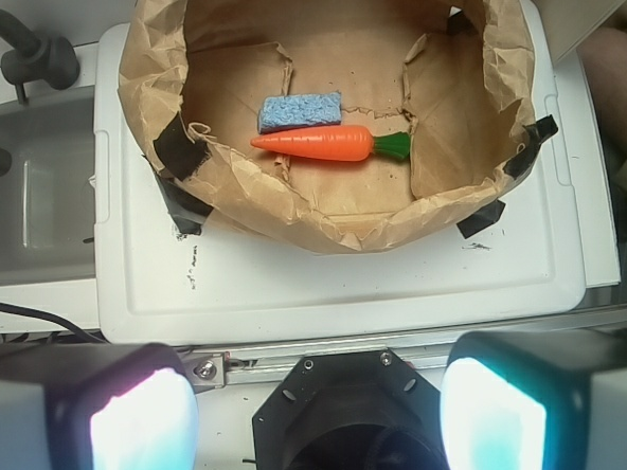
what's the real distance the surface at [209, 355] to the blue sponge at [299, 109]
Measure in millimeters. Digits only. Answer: 211
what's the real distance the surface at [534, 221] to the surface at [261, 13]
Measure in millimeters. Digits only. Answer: 292
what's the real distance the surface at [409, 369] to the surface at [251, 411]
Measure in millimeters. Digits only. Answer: 133
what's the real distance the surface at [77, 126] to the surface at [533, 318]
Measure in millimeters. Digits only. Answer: 461
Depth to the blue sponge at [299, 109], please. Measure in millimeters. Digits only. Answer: 275
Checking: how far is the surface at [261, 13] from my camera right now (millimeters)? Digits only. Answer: 291
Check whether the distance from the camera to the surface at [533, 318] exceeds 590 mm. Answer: No.
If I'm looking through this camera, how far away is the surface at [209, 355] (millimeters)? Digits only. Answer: 281
